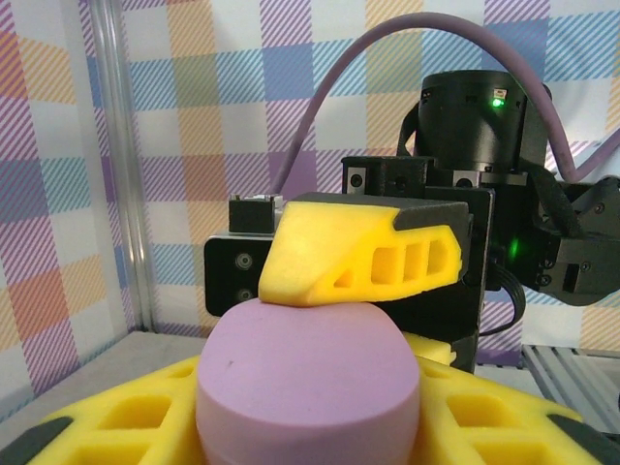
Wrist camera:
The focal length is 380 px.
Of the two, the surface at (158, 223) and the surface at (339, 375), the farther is the surface at (158, 223).
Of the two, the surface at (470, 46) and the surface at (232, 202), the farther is the surface at (470, 46).
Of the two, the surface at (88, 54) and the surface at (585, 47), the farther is the surface at (88, 54).
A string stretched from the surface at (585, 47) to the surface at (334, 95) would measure 36.8 cm.
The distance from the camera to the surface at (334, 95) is 64.2 cm.
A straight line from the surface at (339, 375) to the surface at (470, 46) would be 65.0 cm long.
